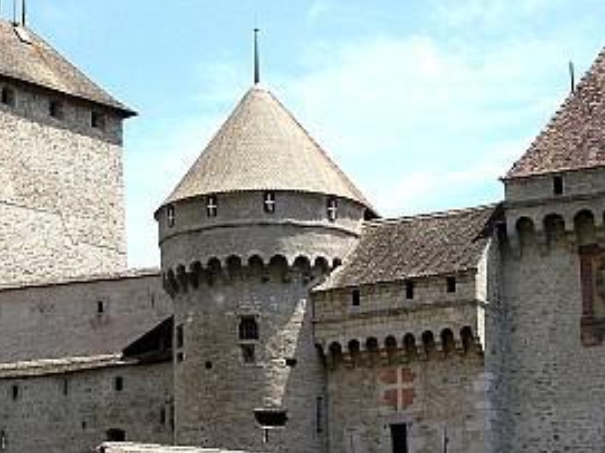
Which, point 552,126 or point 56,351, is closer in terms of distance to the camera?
point 552,126

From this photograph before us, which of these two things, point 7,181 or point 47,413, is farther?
point 7,181

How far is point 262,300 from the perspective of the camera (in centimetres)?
3619

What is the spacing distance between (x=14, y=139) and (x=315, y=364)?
22919mm

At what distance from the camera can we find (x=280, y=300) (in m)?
36.3

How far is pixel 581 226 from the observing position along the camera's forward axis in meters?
34.4

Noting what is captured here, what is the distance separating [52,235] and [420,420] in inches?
978

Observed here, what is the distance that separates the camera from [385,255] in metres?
36.6

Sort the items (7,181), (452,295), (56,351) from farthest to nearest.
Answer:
(7,181) → (56,351) → (452,295)

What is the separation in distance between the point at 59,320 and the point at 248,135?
10.5 m

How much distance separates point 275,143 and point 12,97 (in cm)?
2048

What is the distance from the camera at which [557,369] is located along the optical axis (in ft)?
112

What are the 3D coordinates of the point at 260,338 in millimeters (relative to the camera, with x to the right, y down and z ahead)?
(-953, 2507, 35906)

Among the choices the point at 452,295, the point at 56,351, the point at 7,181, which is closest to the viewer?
the point at 452,295

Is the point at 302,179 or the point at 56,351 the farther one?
the point at 56,351

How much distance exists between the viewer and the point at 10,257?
5446 cm

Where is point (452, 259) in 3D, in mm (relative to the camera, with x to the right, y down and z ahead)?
(3239, 733, 34904)

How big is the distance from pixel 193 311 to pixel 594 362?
30.0 ft

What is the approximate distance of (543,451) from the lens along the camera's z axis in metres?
33.8

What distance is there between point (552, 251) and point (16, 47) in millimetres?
28746

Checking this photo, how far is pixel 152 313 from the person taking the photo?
4412 cm

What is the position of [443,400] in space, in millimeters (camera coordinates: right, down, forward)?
(3032, 3750, 34442)

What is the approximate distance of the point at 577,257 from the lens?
3455cm
